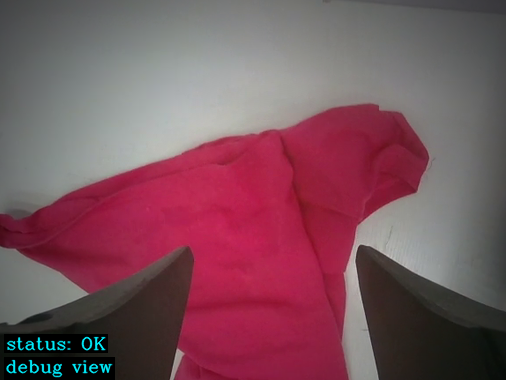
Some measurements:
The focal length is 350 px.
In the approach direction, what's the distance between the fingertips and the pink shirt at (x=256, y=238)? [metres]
Approx. 0.145 meters
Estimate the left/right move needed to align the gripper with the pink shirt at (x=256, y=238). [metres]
0.019 meters left
